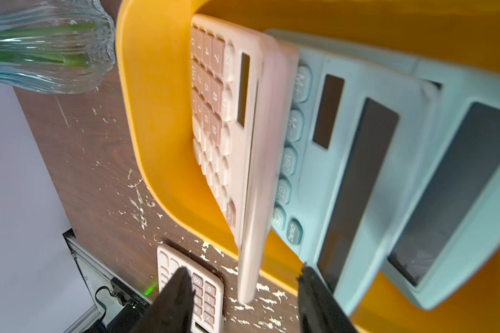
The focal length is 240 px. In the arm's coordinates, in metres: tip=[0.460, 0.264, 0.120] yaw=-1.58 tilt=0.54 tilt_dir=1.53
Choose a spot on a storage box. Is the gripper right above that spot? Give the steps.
Storage box: pixel (495, 314)
Going straight down, the gripper lands at: (296, 197)
Offset right in the image ≈ 0.098 m
Offset up in the image ≈ -0.031 m
Image right, in the arm's axes = (cos(yaw), sin(yaw)) = (cos(-1.58), sin(-1.58)) = (-0.009, -1.000)
Image up, in the arm's axes = (-sin(yaw), cos(yaw)) = (1.000, -0.009)
Move = offset right · image right + offset up · image up = 0.098 · (-0.009, -1.000) + (-0.031) · (1.000, -0.009) = (-0.032, -0.098) m
New position = tip + move = (0.460, 0.264) + (-0.032, -0.098) = (0.428, 0.166) m
Length of the move = √((-0.032)² + (-0.098)²) = 0.103 m
Lined up (within 0.02 m)? 0.103 ≥ 0.02, so no
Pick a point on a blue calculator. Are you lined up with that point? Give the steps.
Blue calculator: pixel (362, 115)
Going straight down, the gripper lands at: (296, 197)
Offset right in the image ≈ 0.026 m
Offset up in the image ≈ 0.054 m
Image right, in the arm's axes = (cos(yaw), sin(yaw)) = (cos(-1.58), sin(-1.58)) = (-0.009, -1.000)
Image up, in the arm's axes = (-sin(yaw), cos(yaw)) = (1.000, -0.009)
Move = offset right · image right + offset up · image up = 0.026 · (-0.009, -1.000) + 0.054 · (1.000, -0.009) = (0.054, -0.026) m
New position = tip + move = (0.460, 0.264) + (0.054, -0.026) = (0.514, 0.238) m
Length of the move = √(0.054² + (-0.026)²) = 0.060 m
Lined up (within 0.02 m)? 0.060 ≥ 0.02, so no
